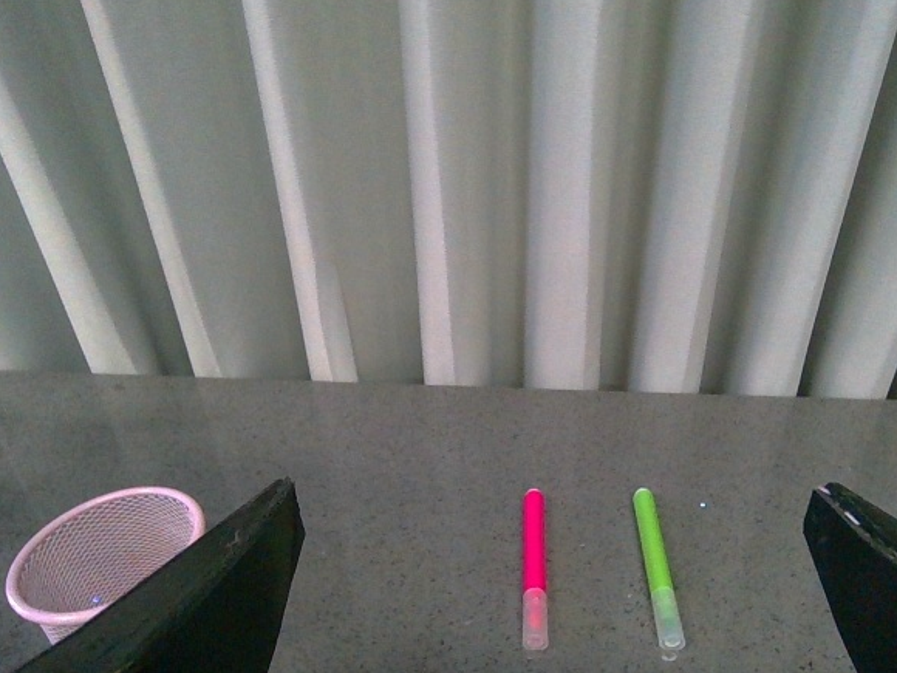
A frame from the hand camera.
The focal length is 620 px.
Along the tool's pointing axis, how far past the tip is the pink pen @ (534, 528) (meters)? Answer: 0.258 meters
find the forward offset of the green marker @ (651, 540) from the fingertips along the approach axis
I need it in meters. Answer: 0.244 meters
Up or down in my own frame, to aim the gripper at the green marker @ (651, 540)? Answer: down
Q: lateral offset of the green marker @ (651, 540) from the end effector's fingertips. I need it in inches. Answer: 4.2 inches right
